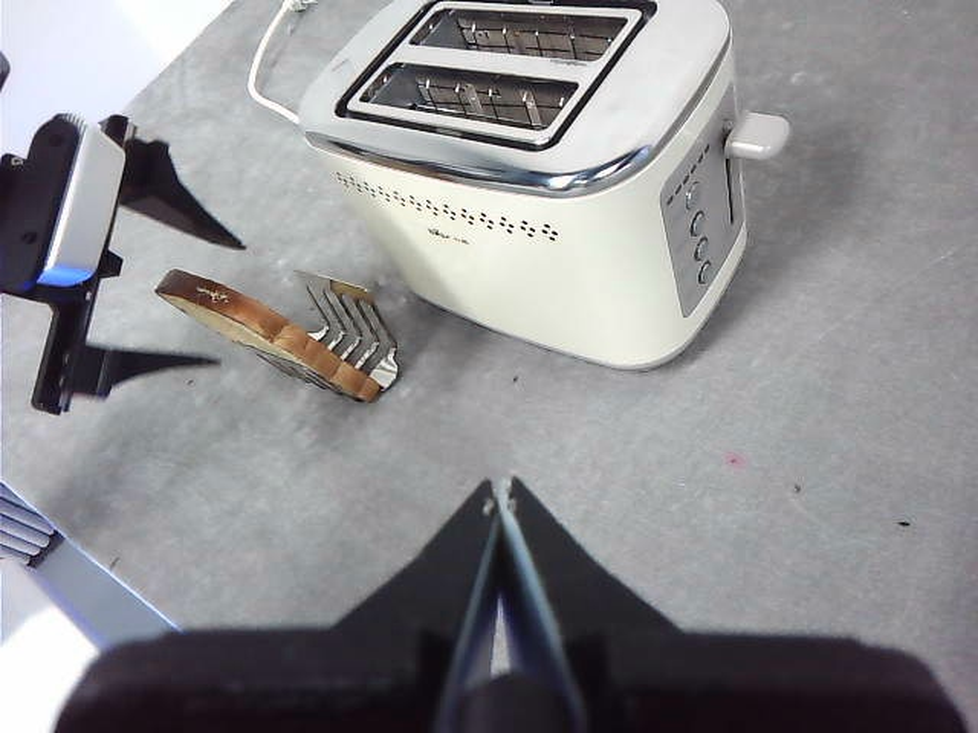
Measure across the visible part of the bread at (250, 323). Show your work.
Real span: about 16.3 cm
Opposite edges: (165, 275), (376, 396)
Apparent span = sqrt((376 - 165)^2 + (396 - 275)^2) = 243 px
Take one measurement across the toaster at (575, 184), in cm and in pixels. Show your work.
Real span: about 24.5 cm
Opposite edges: (338, 184), (741, 184)
Apparent span = 741 - 338 = 403 px
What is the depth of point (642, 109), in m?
0.323
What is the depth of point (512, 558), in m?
0.104
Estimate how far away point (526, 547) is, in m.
0.100
